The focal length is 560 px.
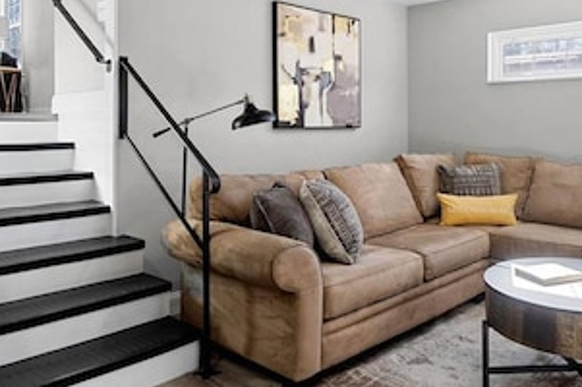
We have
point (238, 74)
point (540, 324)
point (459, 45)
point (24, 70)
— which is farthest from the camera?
point (24, 70)

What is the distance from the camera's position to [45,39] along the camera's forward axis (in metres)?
5.49

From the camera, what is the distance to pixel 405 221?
4.21 meters

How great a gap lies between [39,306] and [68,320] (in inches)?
6.2

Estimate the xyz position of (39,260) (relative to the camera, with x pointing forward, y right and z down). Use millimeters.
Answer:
(3037, -1230, 312)

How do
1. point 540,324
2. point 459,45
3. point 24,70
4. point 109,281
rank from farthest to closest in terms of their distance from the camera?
point 24,70
point 459,45
point 109,281
point 540,324

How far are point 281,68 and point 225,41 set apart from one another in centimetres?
53

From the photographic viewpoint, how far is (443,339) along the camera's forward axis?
328 cm

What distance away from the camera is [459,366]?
2919 millimetres

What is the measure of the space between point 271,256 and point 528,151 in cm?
300

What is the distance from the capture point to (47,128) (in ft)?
14.3

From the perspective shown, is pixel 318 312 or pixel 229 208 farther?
pixel 229 208

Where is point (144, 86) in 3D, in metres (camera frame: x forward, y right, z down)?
(3.33, -0.83, -0.64)

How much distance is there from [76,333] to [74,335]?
1 cm

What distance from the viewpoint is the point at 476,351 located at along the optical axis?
122 inches

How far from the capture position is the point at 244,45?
13.3 feet

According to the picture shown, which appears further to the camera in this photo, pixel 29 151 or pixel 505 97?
pixel 505 97

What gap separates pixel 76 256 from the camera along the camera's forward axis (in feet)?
10.3

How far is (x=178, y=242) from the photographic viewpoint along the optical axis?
323 centimetres

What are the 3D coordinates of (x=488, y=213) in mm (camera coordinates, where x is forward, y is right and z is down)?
(4132, 1504, 147)

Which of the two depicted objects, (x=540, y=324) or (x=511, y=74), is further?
(x=511, y=74)

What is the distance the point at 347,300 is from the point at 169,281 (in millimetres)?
1157

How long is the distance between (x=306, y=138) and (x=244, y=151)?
25.1 inches
